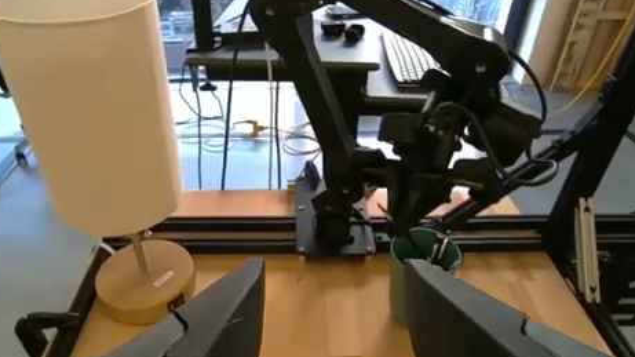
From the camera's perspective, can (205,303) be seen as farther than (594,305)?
No

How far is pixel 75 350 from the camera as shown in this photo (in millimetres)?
553

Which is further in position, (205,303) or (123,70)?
(123,70)

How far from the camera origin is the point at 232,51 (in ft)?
3.51

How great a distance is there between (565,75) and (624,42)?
10.340 ft

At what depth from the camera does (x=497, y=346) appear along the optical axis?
0.07 meters

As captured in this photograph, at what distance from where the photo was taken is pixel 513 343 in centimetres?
6.5

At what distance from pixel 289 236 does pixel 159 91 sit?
1.179 ft

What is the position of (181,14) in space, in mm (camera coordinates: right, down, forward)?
(-912, -1089, 2964)

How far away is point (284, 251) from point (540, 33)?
3170 millimetres

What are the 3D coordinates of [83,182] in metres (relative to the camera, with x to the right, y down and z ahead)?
(-0.247, 0.004, 0.454)

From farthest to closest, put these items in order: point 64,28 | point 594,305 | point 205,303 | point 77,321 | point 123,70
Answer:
point 594,305 → point 77,321 → point 123,70 → point 64,28 → point 205,303

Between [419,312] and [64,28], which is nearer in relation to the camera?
[419,312]

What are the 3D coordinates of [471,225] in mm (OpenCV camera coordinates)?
(261, 81, 772)

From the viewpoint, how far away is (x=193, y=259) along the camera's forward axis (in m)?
0.70

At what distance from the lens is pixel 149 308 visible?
22.83 inches

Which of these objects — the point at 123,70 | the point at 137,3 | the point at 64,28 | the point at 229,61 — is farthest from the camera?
the point at 229,61

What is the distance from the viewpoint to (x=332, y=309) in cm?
63.0

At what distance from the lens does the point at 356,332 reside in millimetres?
600

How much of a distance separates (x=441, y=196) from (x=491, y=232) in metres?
0.29

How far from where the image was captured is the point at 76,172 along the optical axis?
1.467 feet

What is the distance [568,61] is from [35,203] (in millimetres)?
3516

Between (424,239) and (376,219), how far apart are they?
17.5cm
